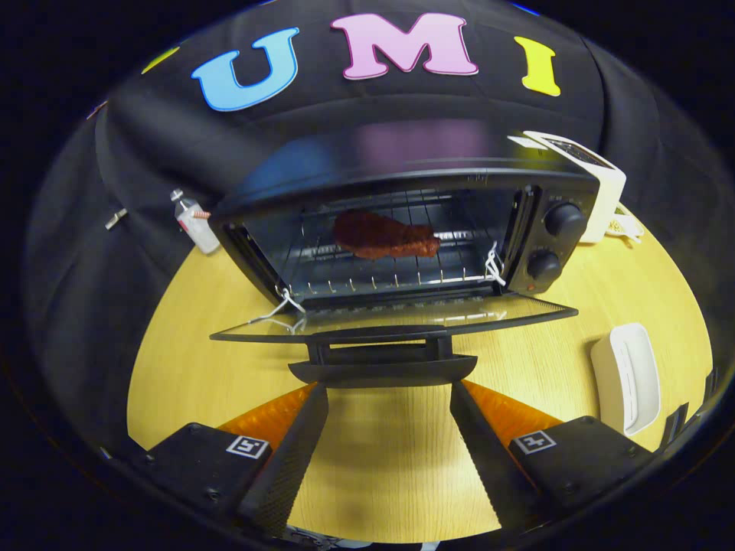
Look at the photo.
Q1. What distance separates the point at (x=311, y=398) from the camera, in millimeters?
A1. 122 mm

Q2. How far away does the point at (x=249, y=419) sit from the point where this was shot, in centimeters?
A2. 9.2 cm

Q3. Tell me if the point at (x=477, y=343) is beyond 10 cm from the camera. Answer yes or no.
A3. Yes

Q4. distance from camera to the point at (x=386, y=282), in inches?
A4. 11.5 in

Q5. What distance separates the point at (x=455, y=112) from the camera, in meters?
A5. 0.523 m

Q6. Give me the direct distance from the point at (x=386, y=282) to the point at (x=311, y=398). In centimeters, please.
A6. 19.2 cm

